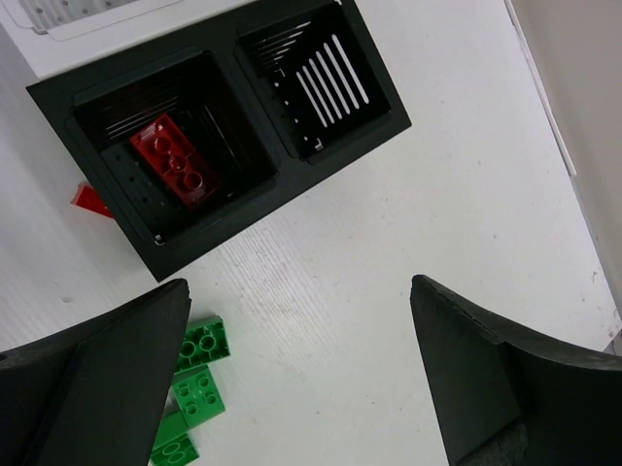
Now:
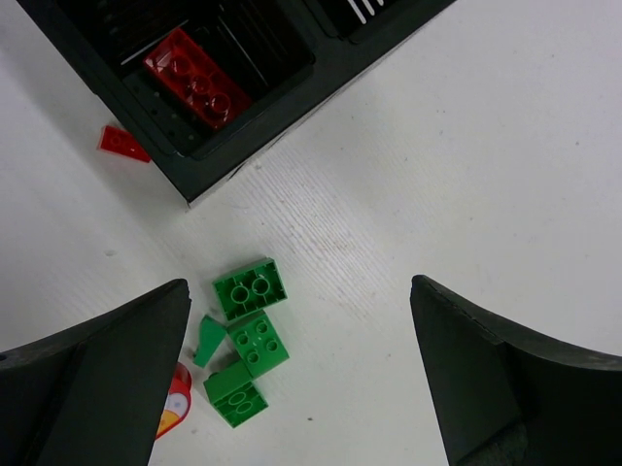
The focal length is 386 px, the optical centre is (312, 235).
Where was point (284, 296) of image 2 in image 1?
[228, 353]
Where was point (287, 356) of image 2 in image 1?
[223, 409]
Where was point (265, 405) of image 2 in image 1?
[197, 455]
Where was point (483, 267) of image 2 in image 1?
[408, 337]
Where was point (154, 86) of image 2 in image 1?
[135, 157]
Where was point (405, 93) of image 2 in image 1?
[355, 181]
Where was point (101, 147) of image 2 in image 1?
[73, 202]
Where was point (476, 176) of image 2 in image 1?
[409, 257]
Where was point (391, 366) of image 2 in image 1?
[318, 423]
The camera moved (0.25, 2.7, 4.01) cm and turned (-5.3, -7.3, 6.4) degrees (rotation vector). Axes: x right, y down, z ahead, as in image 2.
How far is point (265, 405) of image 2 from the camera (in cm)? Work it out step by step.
Same point in image 1: (197, 455)
Lens distortion: small
Corrected for the turn = (197, 455) rotated by (5.3, 7.3, -6.4) degrees = (274, 413)
Shift in x = 274 - 265 = 9 px, too small to triangulate
Depth ≈ 29.8 cm
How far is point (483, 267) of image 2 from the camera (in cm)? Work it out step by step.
Same point in image 1: (408, 337)
Lens distortion: small
Corrected for the turn = (408, 337) rotated by (5.3, 7.3, -6.4) degrees = (469, 289)
Shift in y = 289 - 267 = 22 px
Pixels from centre = 289 - 235 = 54 px
Depth = (focal length × move down - pixels from centre × move ahead) / shift = (386 × 2.7 - 54 × 4.01) / 22 = (1042.2 - 216.54) / 22 = 825.66 / 22 = 37.5 cm
